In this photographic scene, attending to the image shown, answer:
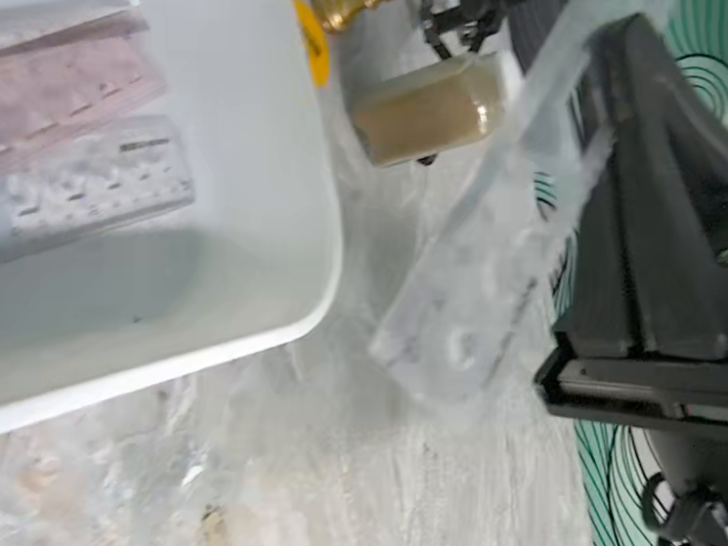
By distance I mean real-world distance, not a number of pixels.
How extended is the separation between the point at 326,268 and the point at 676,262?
0.513 ft

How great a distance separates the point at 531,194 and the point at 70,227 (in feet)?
0.60

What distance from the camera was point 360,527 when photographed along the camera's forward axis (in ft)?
1.22

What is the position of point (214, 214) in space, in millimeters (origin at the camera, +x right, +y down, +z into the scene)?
(-60, -23, 314)

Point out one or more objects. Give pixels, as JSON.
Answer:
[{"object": "clear ruler", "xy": [496, 232]}]

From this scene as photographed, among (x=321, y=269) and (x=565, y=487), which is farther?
(x=565, y=487)

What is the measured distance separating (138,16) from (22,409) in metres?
0.18

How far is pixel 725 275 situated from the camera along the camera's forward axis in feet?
0.51

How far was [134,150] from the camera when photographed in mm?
292

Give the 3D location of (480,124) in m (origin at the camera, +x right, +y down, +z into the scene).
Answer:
(0.074, -0.085, 0.403)

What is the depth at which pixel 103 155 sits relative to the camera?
28.0 centimetres

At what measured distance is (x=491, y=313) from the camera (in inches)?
5.32

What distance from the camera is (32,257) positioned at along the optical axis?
254 millimetres

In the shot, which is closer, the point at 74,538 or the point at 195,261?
the point at 74,538

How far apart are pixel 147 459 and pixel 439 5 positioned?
0.40m

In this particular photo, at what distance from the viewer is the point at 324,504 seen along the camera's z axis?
0.35 metres

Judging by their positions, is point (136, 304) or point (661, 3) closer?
point (661, 3)

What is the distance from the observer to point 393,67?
0.50 meters
